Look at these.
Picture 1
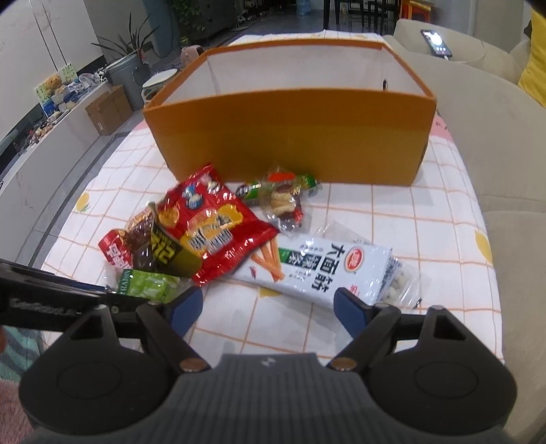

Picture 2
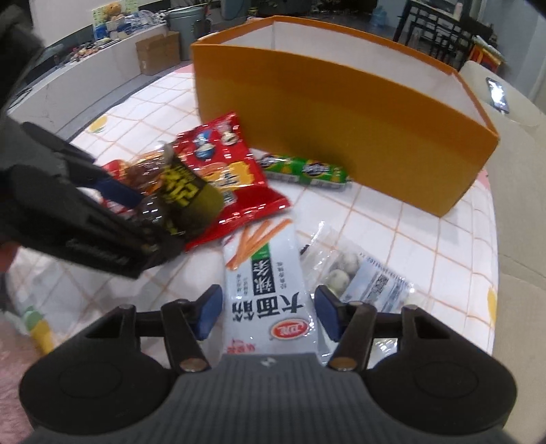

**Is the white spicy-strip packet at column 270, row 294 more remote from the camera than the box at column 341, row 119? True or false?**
False.

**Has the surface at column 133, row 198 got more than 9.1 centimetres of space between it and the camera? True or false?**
True.

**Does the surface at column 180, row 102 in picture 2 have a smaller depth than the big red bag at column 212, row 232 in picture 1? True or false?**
False.

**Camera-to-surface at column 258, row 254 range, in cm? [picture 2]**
17.7 centimetres.

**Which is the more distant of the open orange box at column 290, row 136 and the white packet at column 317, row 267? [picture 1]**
The open orange box.

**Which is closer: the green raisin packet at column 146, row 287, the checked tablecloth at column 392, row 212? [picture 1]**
The green raisin packet.

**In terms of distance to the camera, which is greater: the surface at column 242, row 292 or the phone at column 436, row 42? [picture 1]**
The phone at column 436, row 42.

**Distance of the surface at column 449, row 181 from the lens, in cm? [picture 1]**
25.9 centimetres.

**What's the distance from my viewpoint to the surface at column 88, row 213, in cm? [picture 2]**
9.7 centimetres.

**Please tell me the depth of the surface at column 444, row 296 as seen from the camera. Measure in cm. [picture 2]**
18.2 centimetres.

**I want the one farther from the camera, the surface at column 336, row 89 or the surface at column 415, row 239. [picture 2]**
The surface at column 415, row 239.

